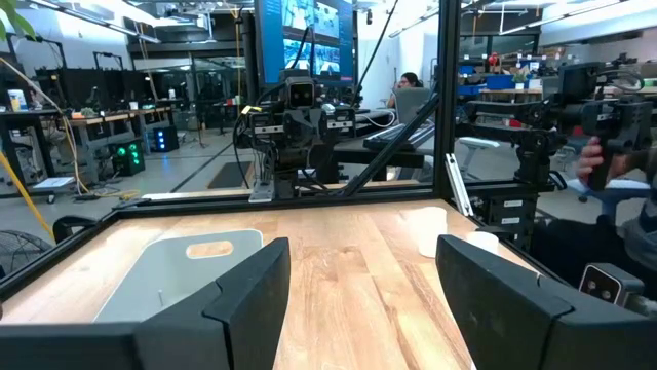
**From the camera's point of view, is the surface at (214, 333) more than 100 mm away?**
No

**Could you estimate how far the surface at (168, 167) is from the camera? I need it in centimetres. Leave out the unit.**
422.3

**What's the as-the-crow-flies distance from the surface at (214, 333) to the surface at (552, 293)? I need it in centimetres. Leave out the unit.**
6.4

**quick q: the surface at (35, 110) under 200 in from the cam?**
Yes

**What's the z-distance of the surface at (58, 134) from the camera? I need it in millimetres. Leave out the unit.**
3505

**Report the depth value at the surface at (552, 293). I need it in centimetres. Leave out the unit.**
6.5

